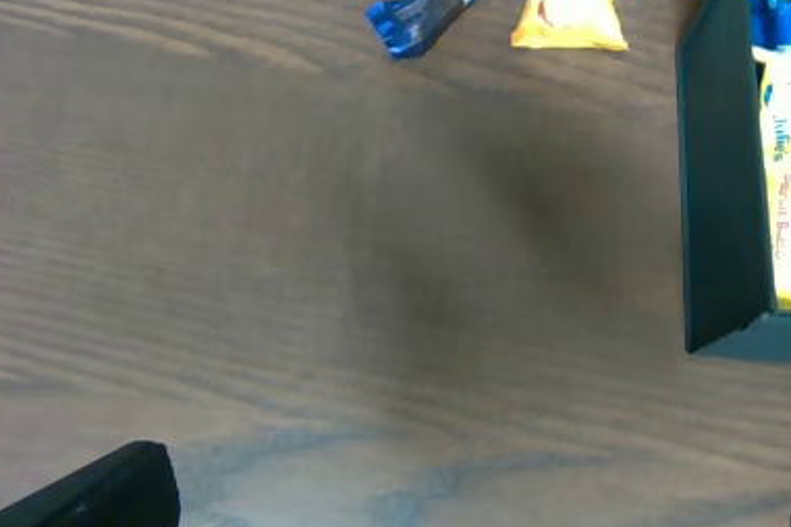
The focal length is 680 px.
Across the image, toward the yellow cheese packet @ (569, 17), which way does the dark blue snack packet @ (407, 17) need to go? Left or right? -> Right
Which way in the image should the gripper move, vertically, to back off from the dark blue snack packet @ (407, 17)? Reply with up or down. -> Down
